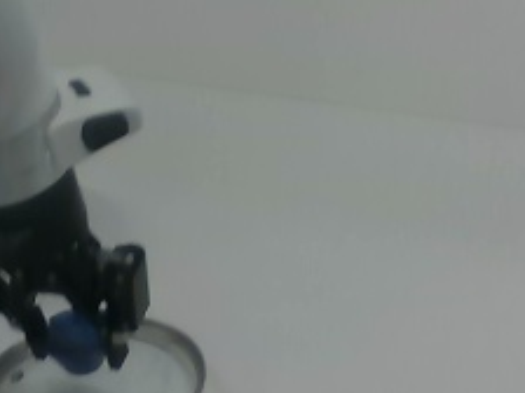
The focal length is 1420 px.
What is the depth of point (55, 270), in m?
0.940
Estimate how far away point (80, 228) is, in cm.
92.6
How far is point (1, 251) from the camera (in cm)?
91.6
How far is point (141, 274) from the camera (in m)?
0.947
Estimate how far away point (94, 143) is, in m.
0.892
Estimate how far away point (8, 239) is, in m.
0.907
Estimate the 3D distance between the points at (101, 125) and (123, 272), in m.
0.102
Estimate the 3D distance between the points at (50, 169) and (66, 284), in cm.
10.0
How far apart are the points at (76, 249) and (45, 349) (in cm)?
12.7
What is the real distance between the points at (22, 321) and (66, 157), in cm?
16.7
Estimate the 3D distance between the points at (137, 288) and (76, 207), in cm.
7.2
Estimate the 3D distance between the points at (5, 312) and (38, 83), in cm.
21.5
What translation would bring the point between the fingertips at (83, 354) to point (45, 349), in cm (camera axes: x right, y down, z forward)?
-2.7, -0.2, 0.9
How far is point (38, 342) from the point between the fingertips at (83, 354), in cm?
3.3
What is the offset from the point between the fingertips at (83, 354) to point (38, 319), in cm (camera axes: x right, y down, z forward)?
-3.2, -2.5, -0.2
